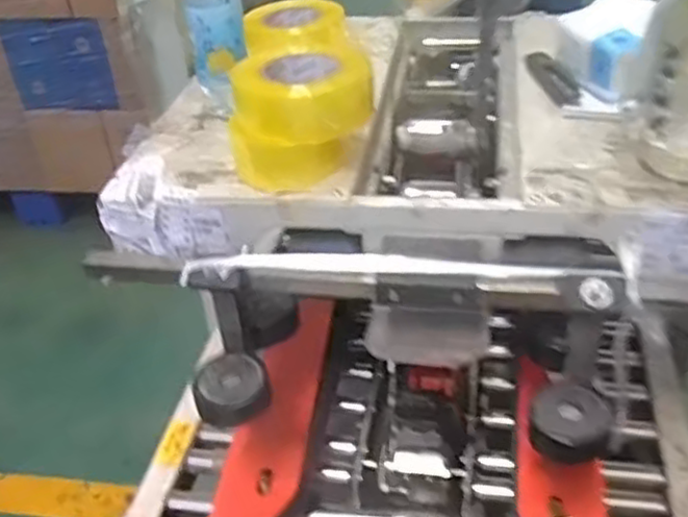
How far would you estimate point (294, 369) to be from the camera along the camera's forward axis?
0.990m

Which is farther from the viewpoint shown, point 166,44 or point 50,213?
point 50,213

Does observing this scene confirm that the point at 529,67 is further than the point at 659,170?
Yes

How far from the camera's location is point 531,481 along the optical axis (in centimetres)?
83.8

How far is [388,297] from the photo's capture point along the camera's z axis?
0.711 m

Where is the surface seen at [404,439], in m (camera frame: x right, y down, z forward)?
(0.080, 0.240, 1.012)

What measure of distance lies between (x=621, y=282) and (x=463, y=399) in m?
0.494

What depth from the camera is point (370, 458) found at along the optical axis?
100.7cm

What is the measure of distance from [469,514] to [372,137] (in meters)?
0.486

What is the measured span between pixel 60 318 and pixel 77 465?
1.235ft

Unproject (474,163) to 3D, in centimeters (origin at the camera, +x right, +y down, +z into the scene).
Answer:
(14.2, -10.4, 83.1)

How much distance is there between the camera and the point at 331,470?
3.227 feet

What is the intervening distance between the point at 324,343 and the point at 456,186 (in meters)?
0.315

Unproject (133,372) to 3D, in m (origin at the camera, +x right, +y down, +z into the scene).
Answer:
(-0.473, 0.257, 1.717)

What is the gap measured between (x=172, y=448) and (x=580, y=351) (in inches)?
23.01

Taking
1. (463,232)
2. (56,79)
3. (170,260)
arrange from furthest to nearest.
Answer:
1. (56,79)
2. (170,260)
3. (463,232)

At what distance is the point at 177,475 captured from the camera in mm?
1003

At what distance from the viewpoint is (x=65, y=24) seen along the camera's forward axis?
207.4 centimetres

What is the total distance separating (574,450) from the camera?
678 mm

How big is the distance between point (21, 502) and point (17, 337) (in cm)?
43.1

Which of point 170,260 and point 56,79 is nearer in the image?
point 170,260

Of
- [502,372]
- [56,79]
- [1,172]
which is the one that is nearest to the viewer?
[502,372]

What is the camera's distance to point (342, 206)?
0.736 metres
